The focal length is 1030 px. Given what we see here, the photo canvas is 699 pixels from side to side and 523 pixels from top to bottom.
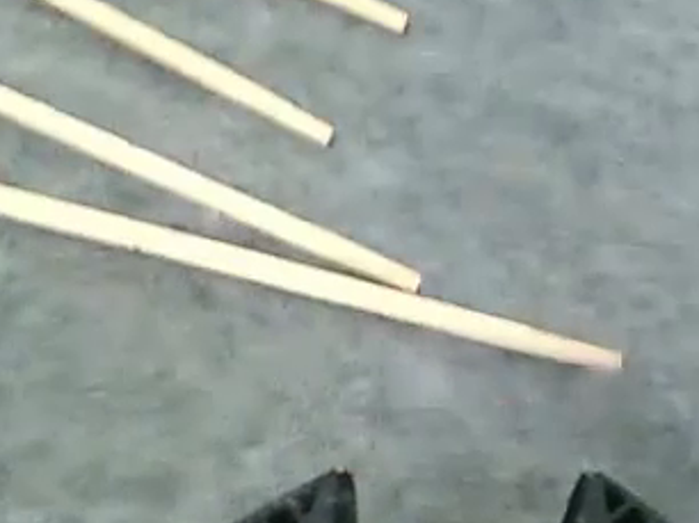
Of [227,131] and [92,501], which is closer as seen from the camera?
[92,501]

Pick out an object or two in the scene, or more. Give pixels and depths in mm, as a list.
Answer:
- chopsticks (149, 236): 208 mm

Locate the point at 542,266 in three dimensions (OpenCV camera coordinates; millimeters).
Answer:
(42, 1, 220)

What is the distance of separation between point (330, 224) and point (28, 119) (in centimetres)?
6.4

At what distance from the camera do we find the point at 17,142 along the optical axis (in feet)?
0.71

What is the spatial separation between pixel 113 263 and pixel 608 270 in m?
0.10

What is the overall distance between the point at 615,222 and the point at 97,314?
112 millimetres

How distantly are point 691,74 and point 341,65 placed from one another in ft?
0.29

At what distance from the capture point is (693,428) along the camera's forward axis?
20.5cm

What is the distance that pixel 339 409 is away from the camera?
0.649 ft

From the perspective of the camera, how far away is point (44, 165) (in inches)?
8.49

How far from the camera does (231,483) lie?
18.8 cm

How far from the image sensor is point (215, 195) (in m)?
0.22

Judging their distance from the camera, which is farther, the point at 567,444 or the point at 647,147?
the point at 647,147

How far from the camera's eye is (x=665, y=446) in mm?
203

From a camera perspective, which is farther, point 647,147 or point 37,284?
point 647,147

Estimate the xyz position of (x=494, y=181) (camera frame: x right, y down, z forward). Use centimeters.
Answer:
(3.2, -1.8, 22.9)

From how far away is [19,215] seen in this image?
20.8 centimetres
